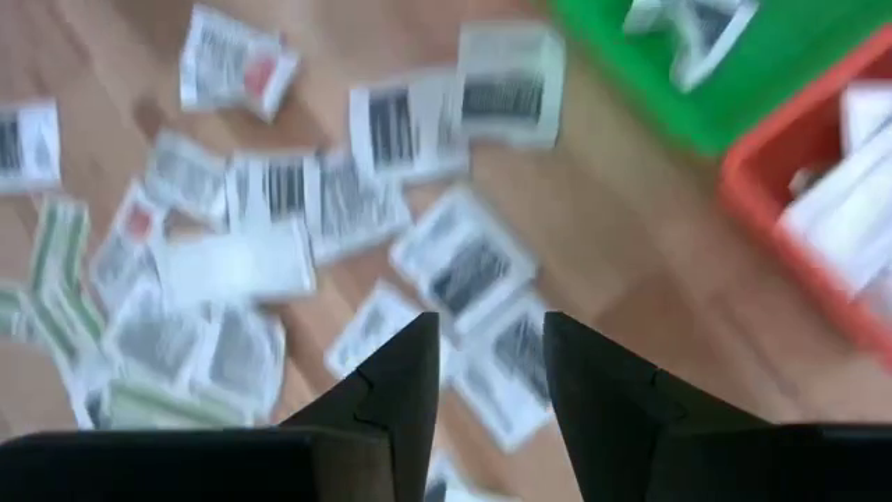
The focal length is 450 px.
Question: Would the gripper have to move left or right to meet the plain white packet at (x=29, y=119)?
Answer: Hmm, left.

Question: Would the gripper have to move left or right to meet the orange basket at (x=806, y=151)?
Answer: Hmm, right.

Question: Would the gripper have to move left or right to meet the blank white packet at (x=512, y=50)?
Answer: Hmm, right.

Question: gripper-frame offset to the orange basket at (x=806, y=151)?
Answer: Move 126 mm right, 32 mm up and 81 mm forward.

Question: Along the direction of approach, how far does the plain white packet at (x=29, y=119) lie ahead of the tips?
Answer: About 189 mm along the axis.

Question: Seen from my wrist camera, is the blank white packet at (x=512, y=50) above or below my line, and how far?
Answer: Target offset 70 mm up.

